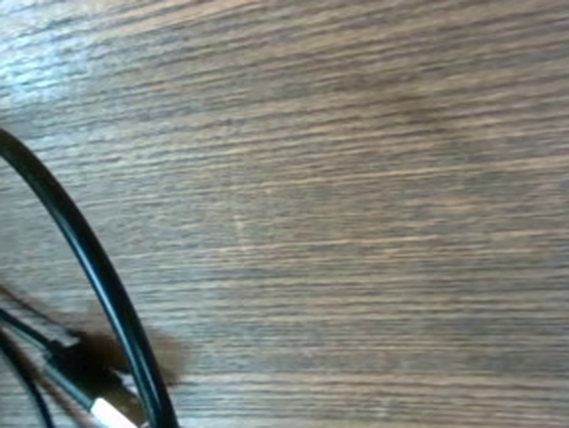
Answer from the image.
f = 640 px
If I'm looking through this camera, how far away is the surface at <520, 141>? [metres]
0.129m.
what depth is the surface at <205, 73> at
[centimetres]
About 13.4cm from the camera.
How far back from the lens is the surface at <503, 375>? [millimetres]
It's about 144mm away.
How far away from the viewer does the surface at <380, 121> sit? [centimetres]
That's 13.2cm.
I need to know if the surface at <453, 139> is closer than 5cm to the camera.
no
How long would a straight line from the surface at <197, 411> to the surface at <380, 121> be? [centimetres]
About 8.5cm.
